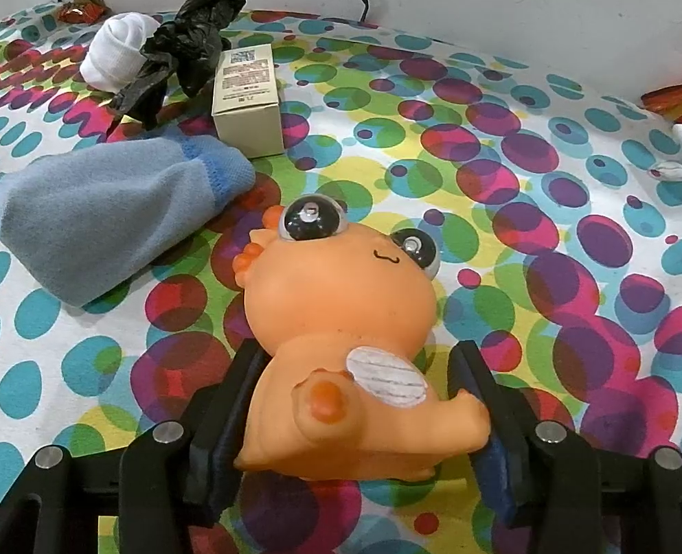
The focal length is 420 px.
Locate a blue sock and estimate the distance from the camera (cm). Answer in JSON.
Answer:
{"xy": [114, 217], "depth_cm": 12.0}

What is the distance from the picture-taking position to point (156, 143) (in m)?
0.143

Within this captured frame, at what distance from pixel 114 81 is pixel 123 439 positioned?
0.676 feet

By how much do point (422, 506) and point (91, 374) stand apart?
0.113 metres

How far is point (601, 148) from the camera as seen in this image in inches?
7.26

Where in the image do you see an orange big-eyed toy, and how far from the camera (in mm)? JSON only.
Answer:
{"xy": [346, 298], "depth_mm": 96}

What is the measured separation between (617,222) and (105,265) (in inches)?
8.01

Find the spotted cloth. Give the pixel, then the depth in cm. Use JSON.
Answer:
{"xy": [566, 202], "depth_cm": 16.3}

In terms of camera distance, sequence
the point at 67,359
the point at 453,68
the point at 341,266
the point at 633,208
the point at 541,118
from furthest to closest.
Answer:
the point at 453,68 > the point at 541,118 > the point at 633,208 > the point at 67,359 > the point at 341,266

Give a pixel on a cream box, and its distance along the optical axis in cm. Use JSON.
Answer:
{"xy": [247, 99], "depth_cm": 16.1}

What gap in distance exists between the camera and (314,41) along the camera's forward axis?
24.7cm

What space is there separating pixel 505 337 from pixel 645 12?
222 millimetres

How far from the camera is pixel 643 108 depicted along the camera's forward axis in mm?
210

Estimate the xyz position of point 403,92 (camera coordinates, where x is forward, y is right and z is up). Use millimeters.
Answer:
(210, 33, 99)

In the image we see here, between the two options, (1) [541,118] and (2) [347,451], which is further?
(1) [541,118]

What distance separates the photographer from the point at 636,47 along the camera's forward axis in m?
0.187

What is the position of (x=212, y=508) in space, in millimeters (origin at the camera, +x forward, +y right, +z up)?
(66, -24, -42)

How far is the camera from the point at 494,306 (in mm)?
137

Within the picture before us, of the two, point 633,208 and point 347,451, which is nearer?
point 347,451

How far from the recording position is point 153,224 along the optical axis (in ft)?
0.443

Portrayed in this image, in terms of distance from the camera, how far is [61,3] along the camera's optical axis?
1.082 feet

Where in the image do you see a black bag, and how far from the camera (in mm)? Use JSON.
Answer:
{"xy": [181, 52], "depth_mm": 159}

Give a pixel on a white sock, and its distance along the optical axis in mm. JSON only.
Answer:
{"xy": [116, 48], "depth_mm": 196}
